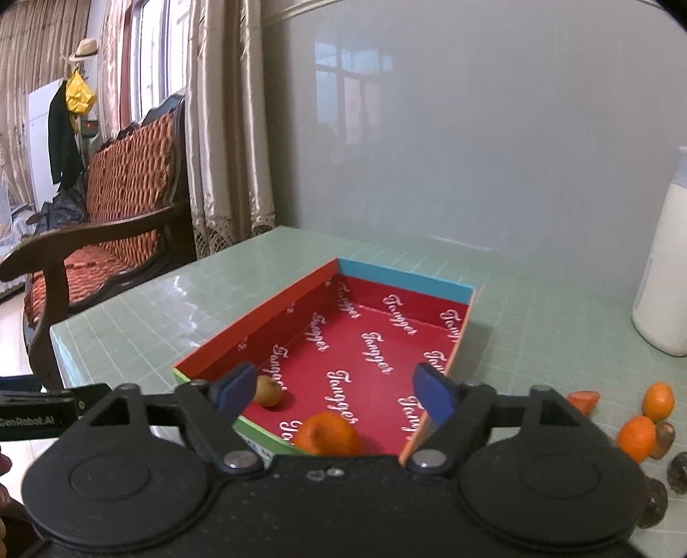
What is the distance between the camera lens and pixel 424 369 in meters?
0.118

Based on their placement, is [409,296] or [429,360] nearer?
[429,360]

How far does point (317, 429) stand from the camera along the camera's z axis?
179 mm

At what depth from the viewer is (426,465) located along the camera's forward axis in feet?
0.177

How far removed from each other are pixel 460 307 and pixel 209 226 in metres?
0.581

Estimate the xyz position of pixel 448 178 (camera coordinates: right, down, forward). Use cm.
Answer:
(18.7, -19.1, 48.7)

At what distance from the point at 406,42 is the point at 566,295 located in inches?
19.49

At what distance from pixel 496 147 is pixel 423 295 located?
0.288 metres

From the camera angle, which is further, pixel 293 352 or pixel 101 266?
pixel 101 266

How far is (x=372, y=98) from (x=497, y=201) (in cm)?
29.1

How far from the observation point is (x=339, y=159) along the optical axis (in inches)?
23.98

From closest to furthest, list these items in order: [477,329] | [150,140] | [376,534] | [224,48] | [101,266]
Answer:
[376,534], [477,329], [224,48], [150,140], [101,266]

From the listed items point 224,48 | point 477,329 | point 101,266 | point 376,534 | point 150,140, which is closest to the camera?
point 376,534

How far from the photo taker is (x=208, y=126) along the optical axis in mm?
593

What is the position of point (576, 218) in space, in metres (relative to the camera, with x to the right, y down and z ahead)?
(0.362, -0.112, 0.372)

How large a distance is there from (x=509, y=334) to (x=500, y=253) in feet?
0.671

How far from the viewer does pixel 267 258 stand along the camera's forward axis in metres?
0.531

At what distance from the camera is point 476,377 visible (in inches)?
10.55

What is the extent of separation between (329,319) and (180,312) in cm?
19.4

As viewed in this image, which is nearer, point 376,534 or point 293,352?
point 376,534

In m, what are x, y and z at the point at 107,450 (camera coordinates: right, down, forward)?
(-0.049, 0.034, 0.049)

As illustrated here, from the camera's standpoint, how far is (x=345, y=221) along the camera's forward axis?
65.9 centimetres

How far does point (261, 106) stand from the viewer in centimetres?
60.6
